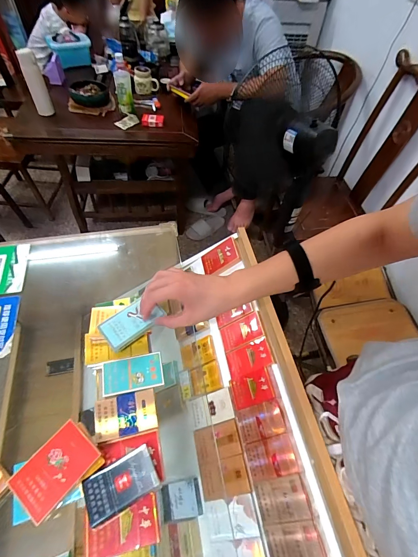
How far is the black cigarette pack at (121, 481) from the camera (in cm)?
36.4
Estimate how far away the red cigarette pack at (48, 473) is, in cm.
36.4
